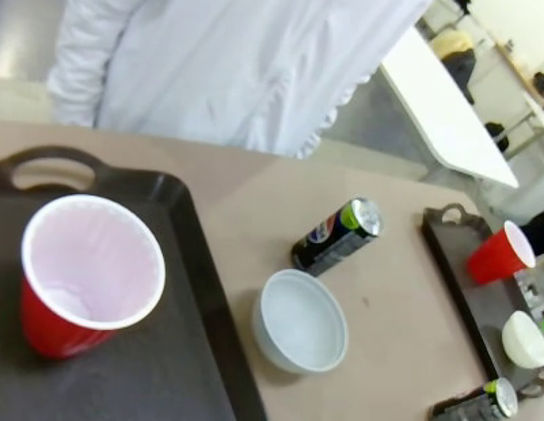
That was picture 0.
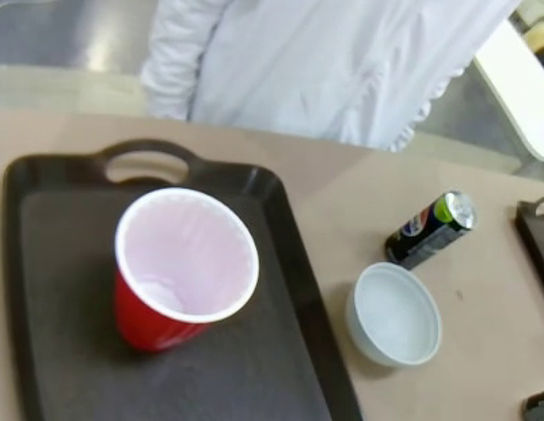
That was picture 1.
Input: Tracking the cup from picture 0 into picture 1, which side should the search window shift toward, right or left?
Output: right
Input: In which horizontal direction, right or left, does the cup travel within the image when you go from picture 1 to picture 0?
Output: left
